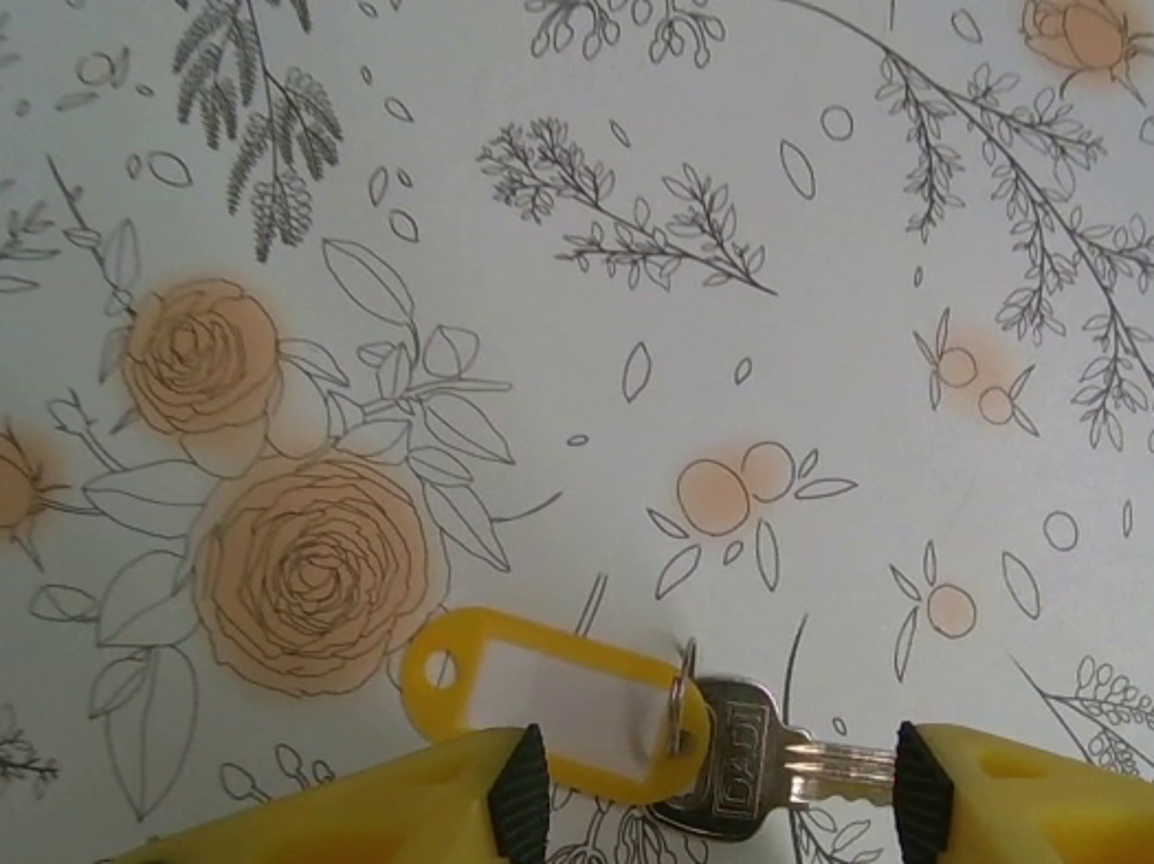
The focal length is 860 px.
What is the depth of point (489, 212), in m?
0.146
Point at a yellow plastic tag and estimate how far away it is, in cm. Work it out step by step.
Location: (482, 669)
Endpoints: (403, 660), (706, 751)
Span in the image = sqrt((706 - 403)^2 + (751 - 660)^2) = 316 px
True span ≈ 5.0 cm
Depth = focal length * true span / span in the image = 860 * 5.0 / 316 = 13.6 cm
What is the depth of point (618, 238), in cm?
14.6
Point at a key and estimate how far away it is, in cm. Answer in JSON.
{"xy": [766, 763], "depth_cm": 13.3}
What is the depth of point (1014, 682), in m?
0.136
